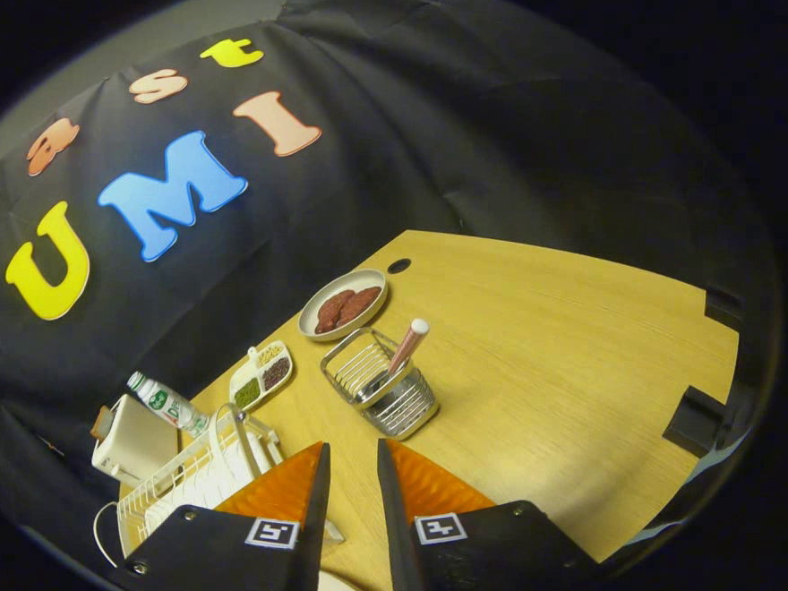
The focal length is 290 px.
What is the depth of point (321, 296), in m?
0.61
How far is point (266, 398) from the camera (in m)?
0.48
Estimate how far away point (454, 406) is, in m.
0.27
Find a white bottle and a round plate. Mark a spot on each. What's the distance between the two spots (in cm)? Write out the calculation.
White bottle: pixel (159, 397), depth ≈ 41.5 cm
Round plate: pixel (366, 278), depth ≈ 56.8 cm
Gap across the image ≈ 43.7 cm
Depth gap = 56.8 - 41.5 = 15.3 cm
Straight-line distance = √(gap across the image² + depth gap²) = √(43.7² + 15.3²) = 46.3 cm
